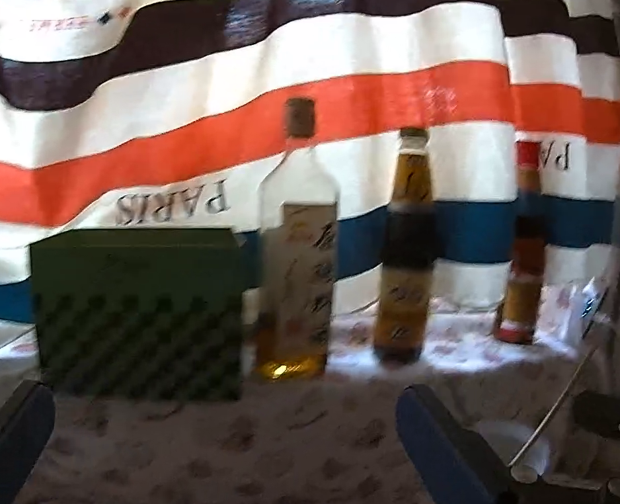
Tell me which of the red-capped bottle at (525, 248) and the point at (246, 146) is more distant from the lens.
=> The more distant is the red-capped bottle at (525, 248).
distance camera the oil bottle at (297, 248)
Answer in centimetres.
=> Depth: 35.2 cm.
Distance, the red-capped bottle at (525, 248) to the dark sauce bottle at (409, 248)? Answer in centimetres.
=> That's roughly 18.4 cm.
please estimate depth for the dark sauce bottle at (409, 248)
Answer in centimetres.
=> Depth: 41.3 cm.
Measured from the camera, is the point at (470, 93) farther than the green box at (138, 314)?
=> yep
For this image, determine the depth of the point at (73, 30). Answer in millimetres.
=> The point at (73, 30) sits about 346 mm away.
